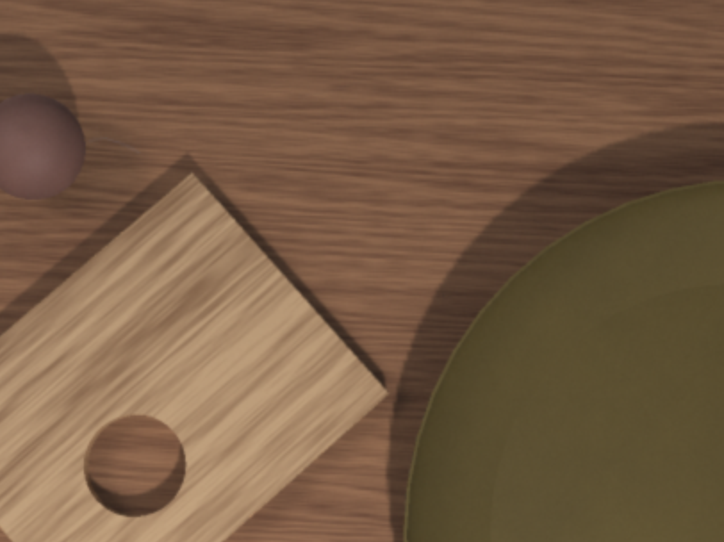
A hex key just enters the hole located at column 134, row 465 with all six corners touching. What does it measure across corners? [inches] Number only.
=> 1.5
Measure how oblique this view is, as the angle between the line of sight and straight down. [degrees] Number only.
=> 10
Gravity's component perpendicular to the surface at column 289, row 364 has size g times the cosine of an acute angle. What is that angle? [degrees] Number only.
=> 0
